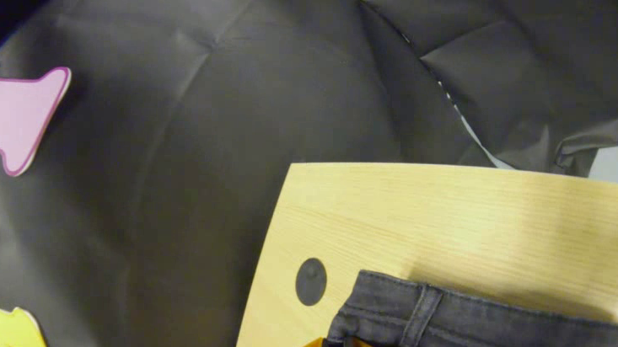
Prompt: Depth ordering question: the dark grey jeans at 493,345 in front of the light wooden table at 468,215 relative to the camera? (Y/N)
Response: Y

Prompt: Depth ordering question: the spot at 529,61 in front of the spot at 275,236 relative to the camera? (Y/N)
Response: N

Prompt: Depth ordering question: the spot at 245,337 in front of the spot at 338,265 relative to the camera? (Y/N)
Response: N

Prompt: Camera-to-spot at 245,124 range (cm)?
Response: 39.4

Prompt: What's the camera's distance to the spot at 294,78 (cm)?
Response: 41.5

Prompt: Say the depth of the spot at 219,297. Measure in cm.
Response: 36.9

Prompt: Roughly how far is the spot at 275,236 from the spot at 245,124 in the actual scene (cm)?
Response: 19.2

